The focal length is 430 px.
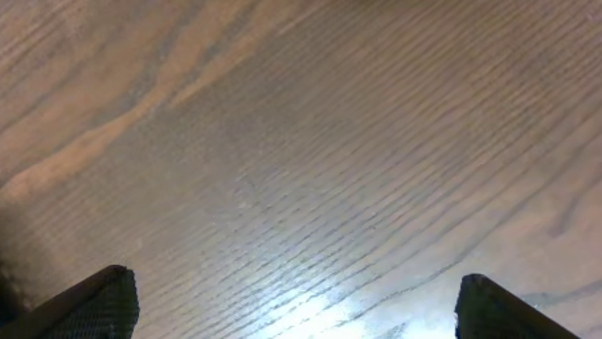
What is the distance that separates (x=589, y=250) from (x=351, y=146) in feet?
0.481

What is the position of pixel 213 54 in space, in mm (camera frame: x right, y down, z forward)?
(-51, -66, 244)

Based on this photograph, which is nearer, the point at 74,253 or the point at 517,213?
the point at 517,213

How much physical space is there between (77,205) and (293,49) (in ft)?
0.537

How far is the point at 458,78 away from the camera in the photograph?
237 mm

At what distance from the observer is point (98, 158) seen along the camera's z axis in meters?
0.259

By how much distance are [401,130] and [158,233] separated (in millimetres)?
158

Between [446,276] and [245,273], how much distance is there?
119mm

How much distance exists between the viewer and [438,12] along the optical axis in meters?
0.232

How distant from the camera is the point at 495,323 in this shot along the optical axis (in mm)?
79

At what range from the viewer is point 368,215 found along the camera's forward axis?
0.252 metres

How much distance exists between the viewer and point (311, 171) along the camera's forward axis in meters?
0.251

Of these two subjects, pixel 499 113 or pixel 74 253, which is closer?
pixel 499 113

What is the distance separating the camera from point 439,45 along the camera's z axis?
0.235 m

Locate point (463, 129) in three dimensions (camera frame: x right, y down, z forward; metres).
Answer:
(0.091, -0.023, 0.241)

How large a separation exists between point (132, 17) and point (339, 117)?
0.439 ft

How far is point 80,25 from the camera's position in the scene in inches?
9.74

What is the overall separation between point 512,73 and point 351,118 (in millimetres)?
91

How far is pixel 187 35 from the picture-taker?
244 mm

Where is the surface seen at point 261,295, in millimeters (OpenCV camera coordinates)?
(-24, 76, 265)
